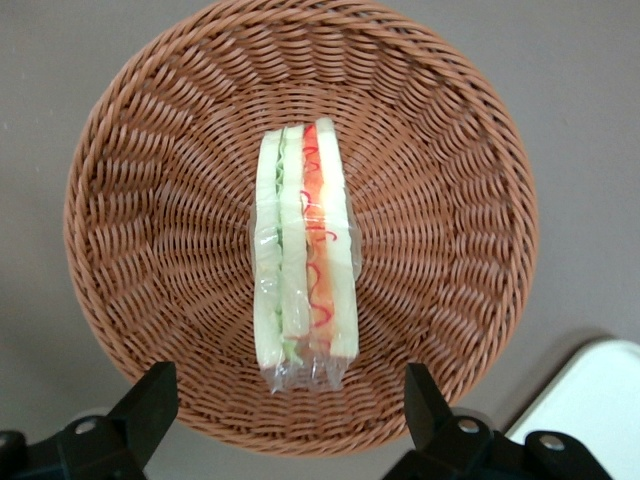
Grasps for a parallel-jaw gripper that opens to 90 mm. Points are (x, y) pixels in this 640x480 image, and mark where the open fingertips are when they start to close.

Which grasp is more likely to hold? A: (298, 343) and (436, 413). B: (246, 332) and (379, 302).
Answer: B

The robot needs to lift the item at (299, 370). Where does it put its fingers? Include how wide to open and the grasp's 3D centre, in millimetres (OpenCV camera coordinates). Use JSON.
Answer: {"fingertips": [[224, 264], [383, 290]], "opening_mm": 81, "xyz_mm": [-9, 16, 196]}

